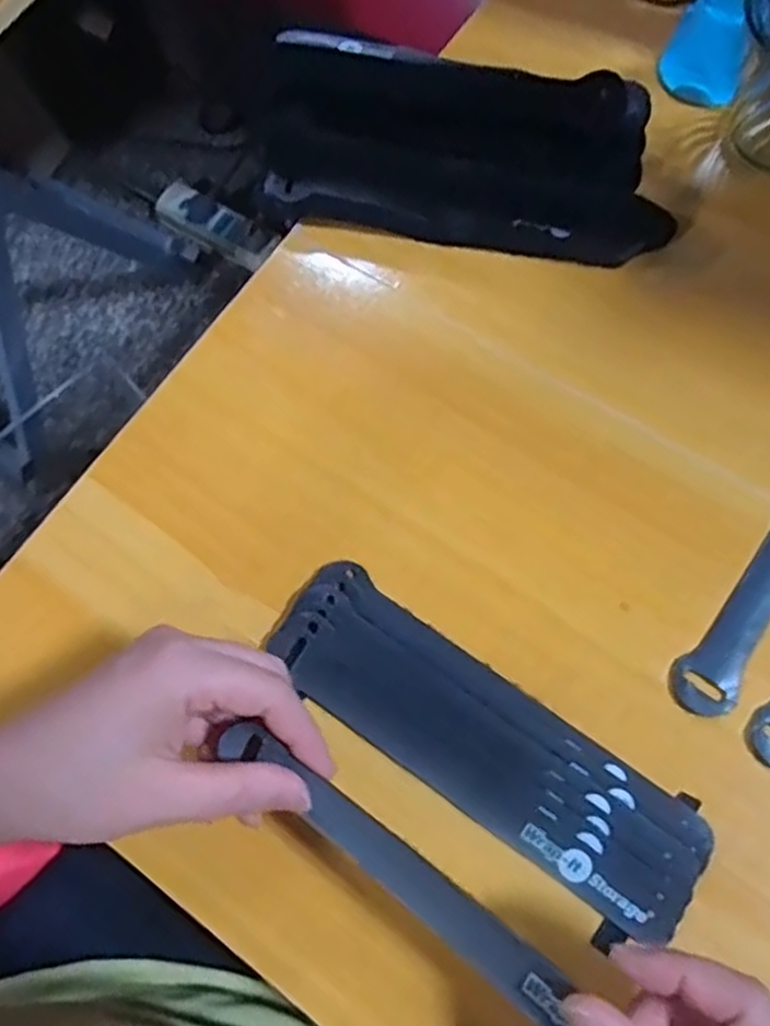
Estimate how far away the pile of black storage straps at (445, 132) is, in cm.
42.3
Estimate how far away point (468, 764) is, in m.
0.34
